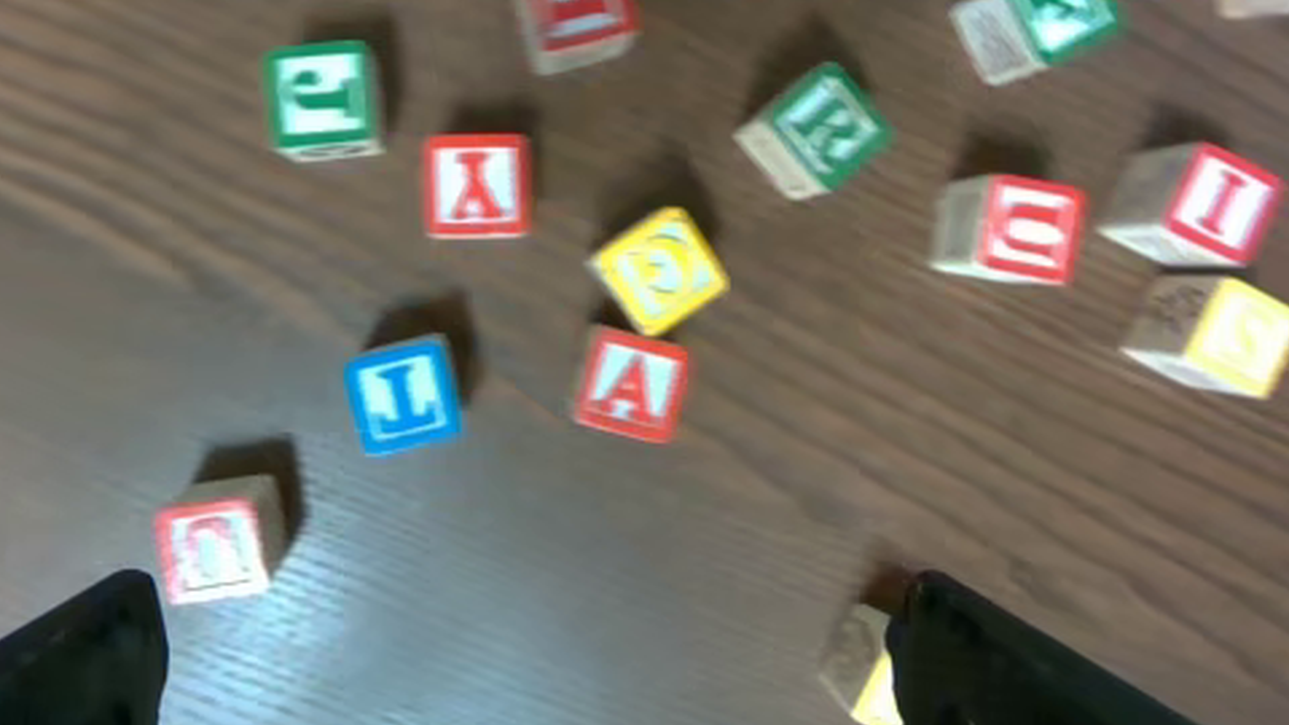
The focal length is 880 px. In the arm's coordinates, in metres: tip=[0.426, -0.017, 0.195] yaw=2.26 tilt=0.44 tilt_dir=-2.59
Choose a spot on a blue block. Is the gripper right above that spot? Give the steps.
Blue block: pixel (404, 404)
Going straight down, the gripper lands at: (479, 399)
Error right in the image ≈ -0.024 m
Error up in the image ≈ 0.003 m
Image right, in the arm's axes = (cos(yaw), sin(yaw)) = (cos(2.26), sin(2.26)) = (-0.636, 0.772)
Image up, in the arm's axes = (-sin(yaw), cos(yaw)) = (-0.772, -0.636)
Move = error right × image right + error up × image up = -0.024 × (-0.636, 0.772) + 0.003 × (-0.772, -0.636) = (0.013, -0.020) m
New position = tip + move = (0.426, -0.017) + (0.013, -0.020) = (0.439, -0.037) m
Distance to move = √(0.013² + (-0.020)²) = 0.024 m
Lined up (within 0.02 m)? 0.024 ≥ 0.02, so no
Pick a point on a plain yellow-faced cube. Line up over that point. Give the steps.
Plain yellow-faced cube: pixel (656, 264)
Going straight down, the gripper lands at: (479, 399)
Error right in the image ≈ 0.052 m
Error up in the image ≈ 0.045 m
Image right, in the arm's axes = (cos(yaw), sin(yaw)) = (cos(2.26), sin(2.26)) = (-0.636, 0.772)
Image up, in the arm's axes = (-sin(yaw), cos(yaw)) = (-0.772, -0.636)
Move = error right × image right + error up × image up = 0.052 × (-0.636, 0.772) + 0.045 × (-0.772, -0.636) = (-0.068, 0.012) m
New position = tip + move = (0.426, -0.017) + (-0.068, 0.012) = (0.358, -0.005) m
Distance to move = √((-0.068)² + 0.012²) = 0.069 m
Lined up to begin with (within 0.02 m)? 0.069 ≥ 0.02, so no
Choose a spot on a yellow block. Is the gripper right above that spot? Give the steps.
Yellow block: pixel (1247, 336)
Going straight down, the gripper lands at: (479, 399)
Error right in the image ≈ 0.243 m
Error up in the image ≈ 0.026 m
Image right, in the arm's axes = (cos(yaw), sin(yaw)) = (cos(2.26), sin(2.26)) = (-0.636, 0.772)
Image up, in the arm's axes = (-sin(yaw), cos(yaw)) = (-0.772, -0.636)
Move = error right × image right + error up × image up = 0.243 × (-0.636, 0.772) + 0.026 × (-0.772, -0.636) = (-0.175, 0.171) m
New position = tip + move = (0.426, -0.017) + (-0.175, 0.171) = (0.251, 0.154) m
Distance to move = √((-0.175)² + 0.171²) = 0.245 m
Lined up (within 0.02 m)? 0.245 ≥ 0.02, so no
